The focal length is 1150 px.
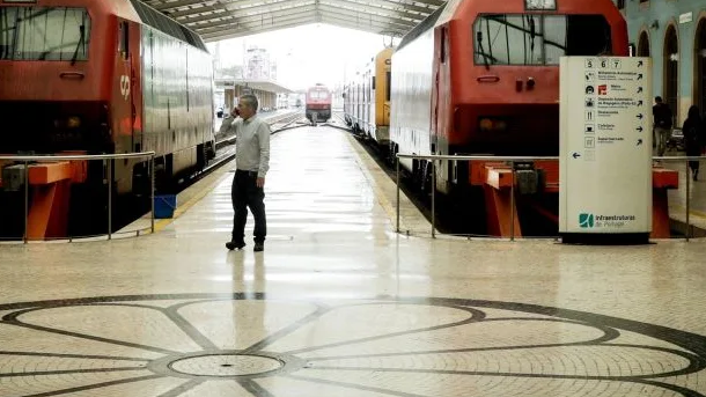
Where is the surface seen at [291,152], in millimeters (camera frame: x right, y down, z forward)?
(-1828, -1367, 34047)

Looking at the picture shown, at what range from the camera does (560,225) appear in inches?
493

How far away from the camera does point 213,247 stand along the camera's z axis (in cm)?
1226

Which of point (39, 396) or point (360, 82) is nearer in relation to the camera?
point (39, 396)

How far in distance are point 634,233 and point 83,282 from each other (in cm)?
601

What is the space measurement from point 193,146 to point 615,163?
14.7 metres

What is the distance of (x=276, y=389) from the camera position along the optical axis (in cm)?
599

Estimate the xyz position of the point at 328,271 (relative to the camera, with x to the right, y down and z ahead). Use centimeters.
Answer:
(-22, 66, 1038)

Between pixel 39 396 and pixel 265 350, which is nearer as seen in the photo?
pixel 39 396

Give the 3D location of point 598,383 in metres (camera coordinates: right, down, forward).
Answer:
(1.32, 1.00, 6.22)

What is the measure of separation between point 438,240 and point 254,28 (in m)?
65.9

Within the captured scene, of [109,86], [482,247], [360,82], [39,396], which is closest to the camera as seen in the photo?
[39,396]

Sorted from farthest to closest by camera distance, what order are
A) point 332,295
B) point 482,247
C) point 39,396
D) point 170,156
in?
point 170,156
point 482,247
point 332,295
point 39,396

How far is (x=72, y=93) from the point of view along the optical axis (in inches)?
595

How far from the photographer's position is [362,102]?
46497 mm

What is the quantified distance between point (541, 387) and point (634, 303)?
114 inches

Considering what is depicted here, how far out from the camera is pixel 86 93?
15129 millimetres

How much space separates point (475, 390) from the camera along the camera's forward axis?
19.8 feet

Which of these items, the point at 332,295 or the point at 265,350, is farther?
the point at 332,295

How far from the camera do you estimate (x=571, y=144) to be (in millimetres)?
12461

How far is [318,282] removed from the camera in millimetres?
9671

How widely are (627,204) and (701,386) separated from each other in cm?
647

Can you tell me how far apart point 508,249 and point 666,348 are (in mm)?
5051
